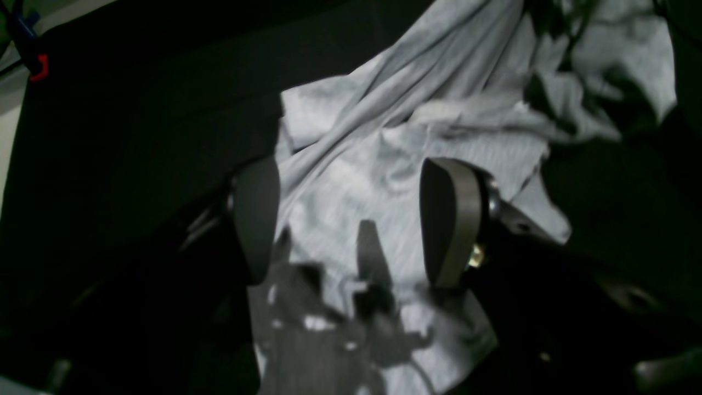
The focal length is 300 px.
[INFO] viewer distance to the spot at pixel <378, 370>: 232mm
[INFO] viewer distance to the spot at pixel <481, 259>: 74mm
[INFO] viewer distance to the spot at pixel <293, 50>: 404mm
